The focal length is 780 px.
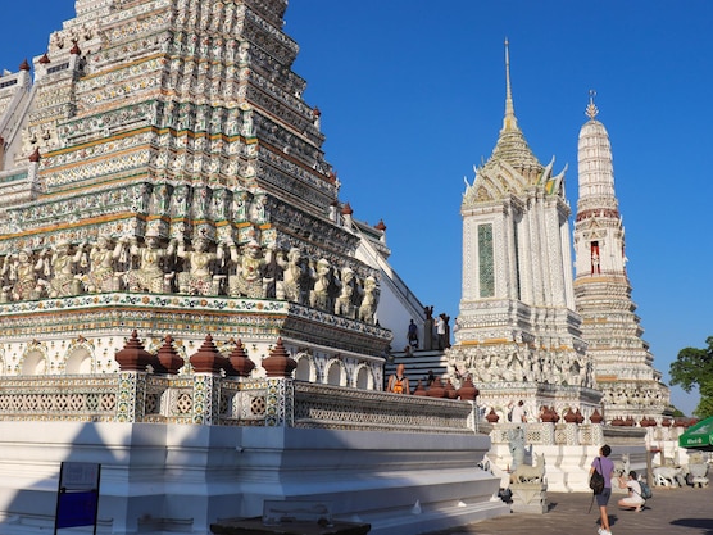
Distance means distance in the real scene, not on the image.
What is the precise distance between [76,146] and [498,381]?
17.4m

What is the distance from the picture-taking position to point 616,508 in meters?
17.2

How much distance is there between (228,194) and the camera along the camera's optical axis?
18.0 meters

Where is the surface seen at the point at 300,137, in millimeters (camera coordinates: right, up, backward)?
(-1492, 3463, -20799)

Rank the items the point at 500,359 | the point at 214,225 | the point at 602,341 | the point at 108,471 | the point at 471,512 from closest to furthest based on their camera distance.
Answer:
the point at 108,471
the point at 471,512
the point at 214,225
the point at 500,359
the point at 602,341

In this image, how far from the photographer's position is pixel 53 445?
10.5 meters

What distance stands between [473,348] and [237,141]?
1517 cm

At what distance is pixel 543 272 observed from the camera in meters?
33.8

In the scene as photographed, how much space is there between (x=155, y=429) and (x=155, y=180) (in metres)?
8.81

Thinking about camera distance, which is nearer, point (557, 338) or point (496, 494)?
point (496, 494)

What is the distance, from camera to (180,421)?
34.1 feet

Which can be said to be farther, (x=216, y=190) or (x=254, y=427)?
(x=216, y=190)

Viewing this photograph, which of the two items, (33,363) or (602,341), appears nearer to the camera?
(33,363)

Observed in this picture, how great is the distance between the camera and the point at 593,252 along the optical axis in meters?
48.2

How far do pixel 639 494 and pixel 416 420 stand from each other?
5660mm

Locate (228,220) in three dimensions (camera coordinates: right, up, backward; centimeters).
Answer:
(-291, 108, -1774)

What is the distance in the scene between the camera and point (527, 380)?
2897cm

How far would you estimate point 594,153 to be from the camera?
51.5 m

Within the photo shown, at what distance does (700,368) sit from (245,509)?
5269cm

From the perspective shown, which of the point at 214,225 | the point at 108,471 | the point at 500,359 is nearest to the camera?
the point at 108,471

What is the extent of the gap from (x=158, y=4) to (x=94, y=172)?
506 centimetres

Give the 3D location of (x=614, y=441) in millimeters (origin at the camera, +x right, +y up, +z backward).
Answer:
(9093, -6138, -27482)

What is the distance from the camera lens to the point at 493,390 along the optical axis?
95.3 ft
